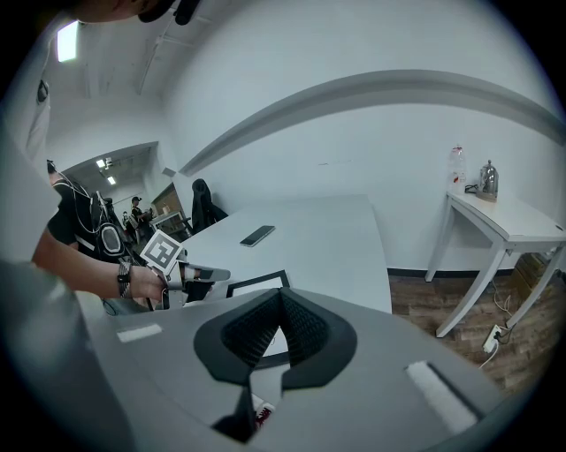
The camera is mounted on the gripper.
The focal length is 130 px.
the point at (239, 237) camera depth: 23.8 in
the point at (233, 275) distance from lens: 14.4 in
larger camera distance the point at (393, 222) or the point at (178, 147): the point at (178, 147)
